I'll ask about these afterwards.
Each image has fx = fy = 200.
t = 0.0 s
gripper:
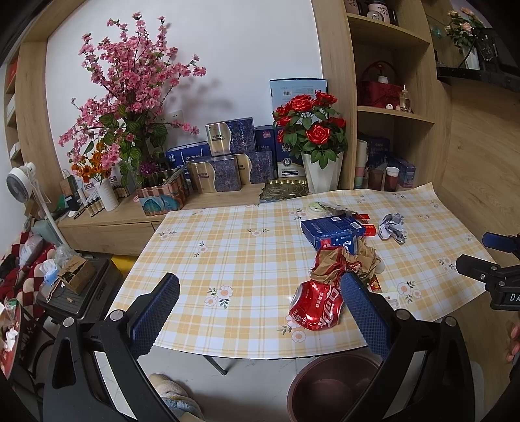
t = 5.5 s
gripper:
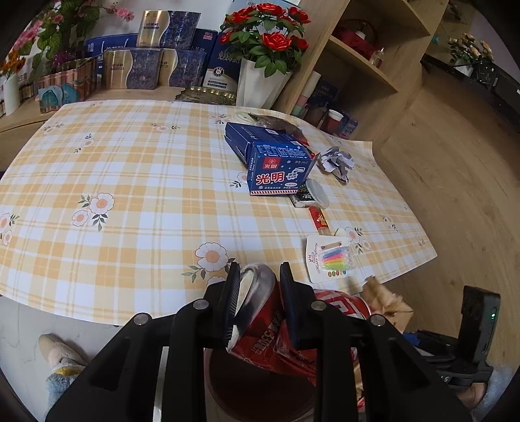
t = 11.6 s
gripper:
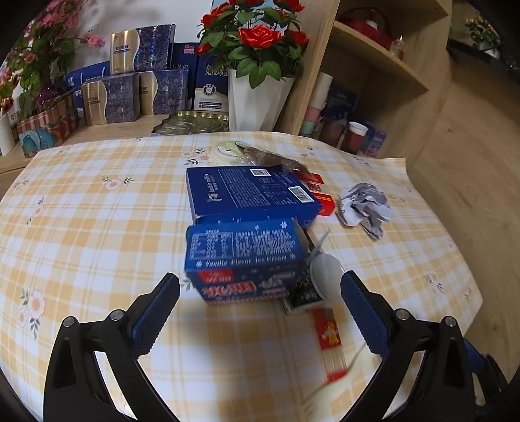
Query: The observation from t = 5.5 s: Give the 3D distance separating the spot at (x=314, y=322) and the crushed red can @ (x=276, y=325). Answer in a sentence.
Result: It's about 29 millimetres.
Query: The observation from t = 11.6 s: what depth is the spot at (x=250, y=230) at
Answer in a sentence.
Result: It's about 147 millimetres away.
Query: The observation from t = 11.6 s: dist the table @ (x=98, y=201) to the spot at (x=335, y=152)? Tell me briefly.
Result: Close to 557 millimetres.
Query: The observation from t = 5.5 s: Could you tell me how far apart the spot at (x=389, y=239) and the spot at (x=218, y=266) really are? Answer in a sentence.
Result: The distance is about 402 millimetres.
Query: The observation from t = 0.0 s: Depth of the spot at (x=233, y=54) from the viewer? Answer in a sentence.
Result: The depth is 763 millimetres.
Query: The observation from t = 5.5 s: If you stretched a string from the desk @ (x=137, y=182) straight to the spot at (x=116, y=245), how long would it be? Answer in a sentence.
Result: It's about 108 millimetres.
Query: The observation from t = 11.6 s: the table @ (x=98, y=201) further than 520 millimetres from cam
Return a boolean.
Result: False
